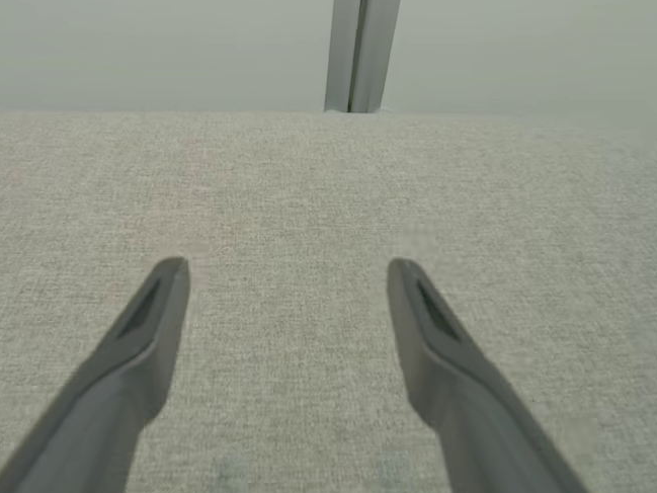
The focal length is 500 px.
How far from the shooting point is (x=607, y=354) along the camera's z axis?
0.19m

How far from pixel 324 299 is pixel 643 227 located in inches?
6.77

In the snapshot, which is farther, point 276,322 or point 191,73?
point 191,73

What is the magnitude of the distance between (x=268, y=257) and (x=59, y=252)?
0.09 meters

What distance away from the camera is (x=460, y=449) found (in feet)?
0.25

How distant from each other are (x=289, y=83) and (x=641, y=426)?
549mm

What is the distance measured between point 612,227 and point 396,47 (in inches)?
17.40

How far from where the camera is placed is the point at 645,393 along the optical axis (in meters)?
0.18

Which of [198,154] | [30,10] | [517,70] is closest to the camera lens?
[198,154]

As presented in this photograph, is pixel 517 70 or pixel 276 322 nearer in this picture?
pixel 276 322

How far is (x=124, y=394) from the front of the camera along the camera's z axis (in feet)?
0.23

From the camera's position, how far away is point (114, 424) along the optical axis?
0.07m

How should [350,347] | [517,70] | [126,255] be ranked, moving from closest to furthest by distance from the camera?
[350,347], [126,255], [517,70]

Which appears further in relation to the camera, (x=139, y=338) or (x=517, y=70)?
(x=517, y=70)

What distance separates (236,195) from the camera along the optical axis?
0.25m

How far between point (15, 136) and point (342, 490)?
0.29m

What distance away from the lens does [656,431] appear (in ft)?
0.56

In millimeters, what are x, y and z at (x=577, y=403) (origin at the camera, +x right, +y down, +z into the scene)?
(84, 54, 176)

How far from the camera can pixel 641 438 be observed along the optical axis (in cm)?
16.9

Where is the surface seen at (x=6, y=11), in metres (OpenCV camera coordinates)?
(-0.357, -0.263, 0.510)

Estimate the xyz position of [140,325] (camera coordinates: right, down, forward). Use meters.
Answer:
(-0.032, 0.013, 0.081)

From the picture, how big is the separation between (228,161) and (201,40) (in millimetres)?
365

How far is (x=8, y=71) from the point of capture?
0.55m
